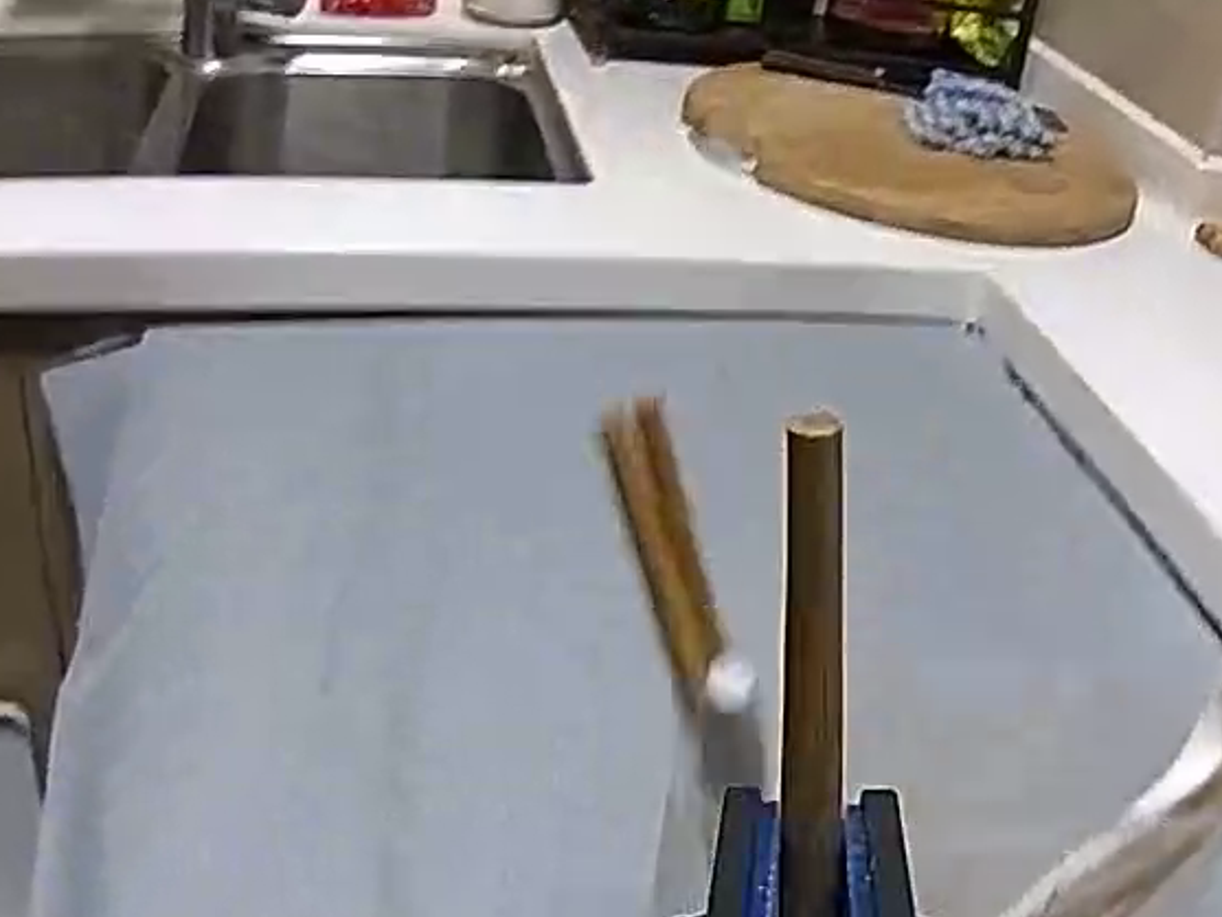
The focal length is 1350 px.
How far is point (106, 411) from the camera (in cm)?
65.6
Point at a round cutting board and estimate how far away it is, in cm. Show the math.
Location: (830, 148)
Endpoints: (684, 118), (1136, 211)
Size in pixels = √((1136 - 684)² + (211 - 118)²) = 461 px
Actual size ≈ 33.3 cm
Depth = focal length · actual size / size in pixels = 1350 · 33.3 / 461 = 97.5 cm
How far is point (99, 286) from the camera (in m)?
0.662
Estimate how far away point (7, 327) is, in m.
0.658
